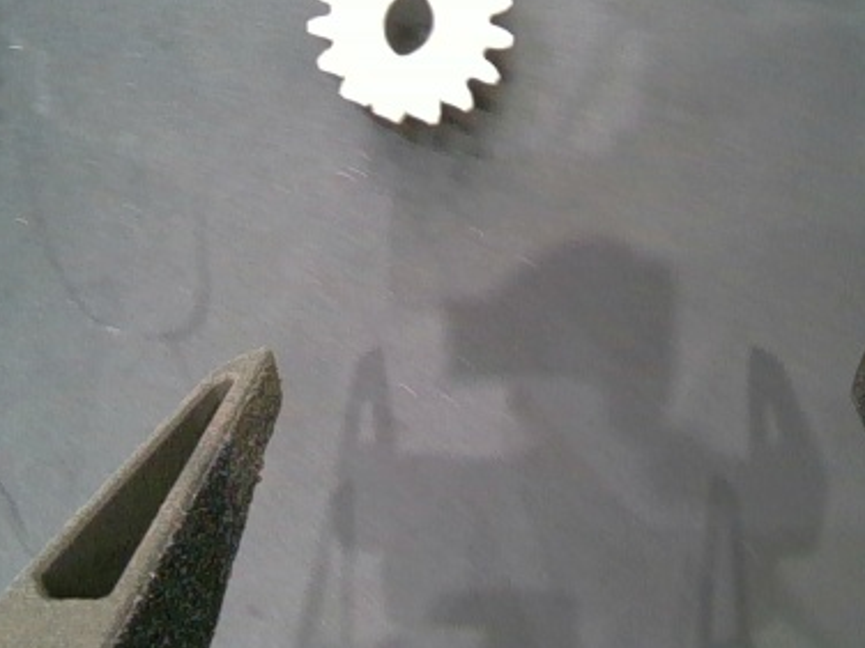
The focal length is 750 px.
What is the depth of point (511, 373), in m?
0.200
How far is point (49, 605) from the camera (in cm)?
7.4
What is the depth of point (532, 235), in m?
0.194
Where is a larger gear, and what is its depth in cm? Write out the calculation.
Position in the image: (399, 81)
Edges: (320, 57), (484, 57)
Apparent span = 484 - 320 = 164 px
Actual span ~ 3.8 cm
Distance = focal length * actual span / apparent span = 750 * 3.8 / 164 = 17.4 cm
